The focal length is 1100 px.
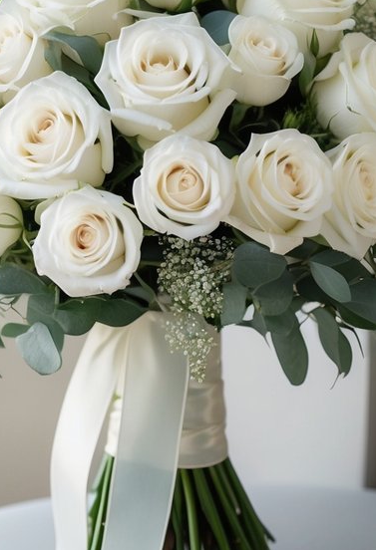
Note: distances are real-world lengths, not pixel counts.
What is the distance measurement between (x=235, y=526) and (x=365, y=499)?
34cm

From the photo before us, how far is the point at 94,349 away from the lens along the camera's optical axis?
0.94m

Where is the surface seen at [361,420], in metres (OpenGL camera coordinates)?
(0.20, -0.17, -1.31)

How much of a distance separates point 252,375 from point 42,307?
64cm

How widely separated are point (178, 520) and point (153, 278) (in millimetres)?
241

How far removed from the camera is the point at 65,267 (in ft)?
2.40

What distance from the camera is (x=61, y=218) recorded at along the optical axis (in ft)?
2.41

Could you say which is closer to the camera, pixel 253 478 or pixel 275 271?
pixel 275 271

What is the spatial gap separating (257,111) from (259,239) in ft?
0.39

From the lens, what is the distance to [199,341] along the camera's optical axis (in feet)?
2.63

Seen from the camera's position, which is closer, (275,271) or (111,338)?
(275,271)

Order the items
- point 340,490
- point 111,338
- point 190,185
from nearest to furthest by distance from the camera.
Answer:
point 190,185, point 111,338, point 340,490

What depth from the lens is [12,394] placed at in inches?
60.6

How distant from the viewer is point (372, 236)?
77 centimetres

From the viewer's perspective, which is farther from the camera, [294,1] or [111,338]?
[111,338]

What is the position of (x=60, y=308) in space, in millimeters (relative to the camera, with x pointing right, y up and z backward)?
(-92, -24, -796)

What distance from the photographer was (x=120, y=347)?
3.06ft

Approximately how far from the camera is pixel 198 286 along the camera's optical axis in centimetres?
77

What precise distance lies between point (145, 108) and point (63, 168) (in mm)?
68

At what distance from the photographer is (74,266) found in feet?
2.39

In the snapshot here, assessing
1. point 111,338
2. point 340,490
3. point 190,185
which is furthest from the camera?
point 340,490

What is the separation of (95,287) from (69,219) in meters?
0.05

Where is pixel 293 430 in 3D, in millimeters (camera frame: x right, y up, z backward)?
(129, -189, -1379)
